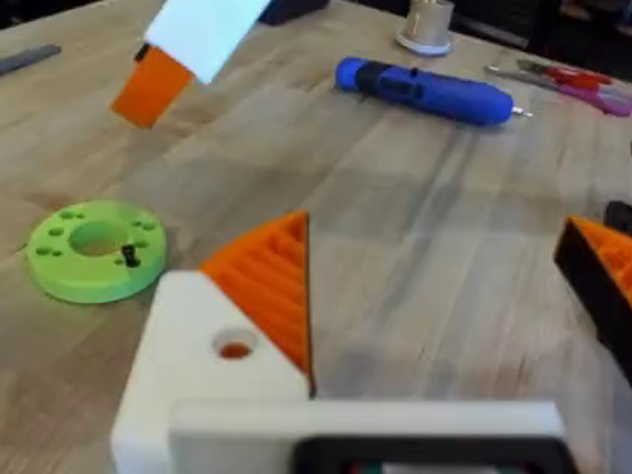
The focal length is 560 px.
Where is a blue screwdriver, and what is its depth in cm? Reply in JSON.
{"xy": [470, 101], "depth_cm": 62.2}
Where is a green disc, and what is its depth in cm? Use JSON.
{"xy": [83, 272], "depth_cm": 35.3}
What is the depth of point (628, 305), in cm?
13.1
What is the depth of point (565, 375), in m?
0.366
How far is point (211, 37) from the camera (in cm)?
26.9
